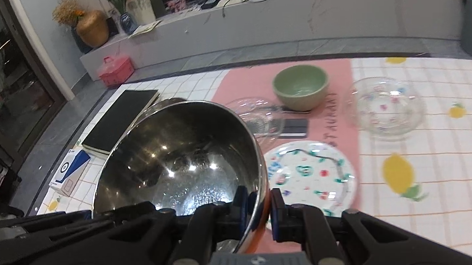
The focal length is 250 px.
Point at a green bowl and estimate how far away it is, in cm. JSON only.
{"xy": [301, 87], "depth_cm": 45.3}
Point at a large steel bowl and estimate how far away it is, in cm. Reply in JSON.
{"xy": [184, 149], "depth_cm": 17.3}
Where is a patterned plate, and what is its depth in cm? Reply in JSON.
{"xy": [309, 173], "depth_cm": 33.9}
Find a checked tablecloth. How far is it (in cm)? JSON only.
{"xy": [445, 160], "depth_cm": 29.3}
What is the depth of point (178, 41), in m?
1.623
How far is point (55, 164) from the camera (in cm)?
131.8
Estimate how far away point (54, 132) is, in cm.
167.2
